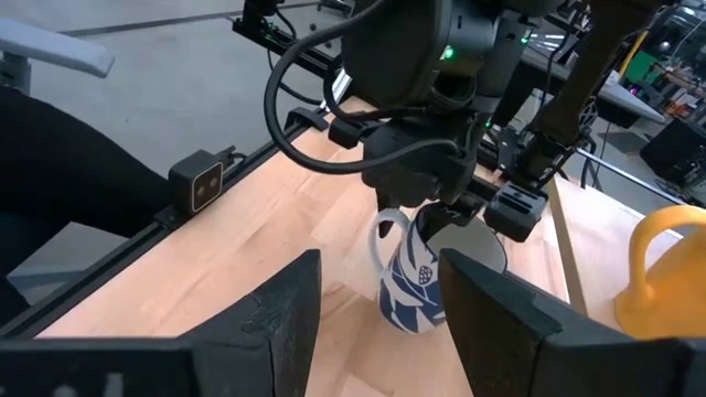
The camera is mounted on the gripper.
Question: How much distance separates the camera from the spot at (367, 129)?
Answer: 297 mm

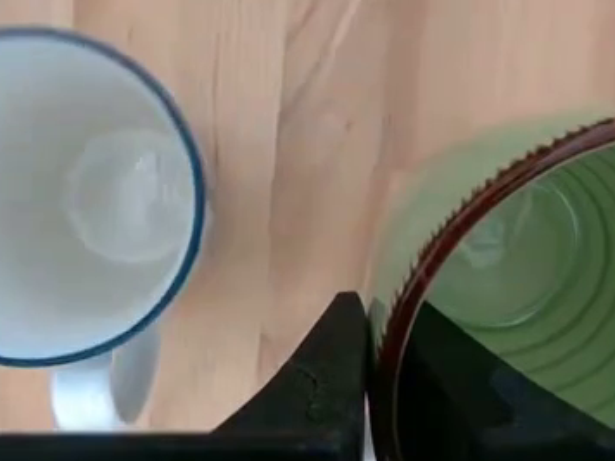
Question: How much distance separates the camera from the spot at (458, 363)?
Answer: 76 mm

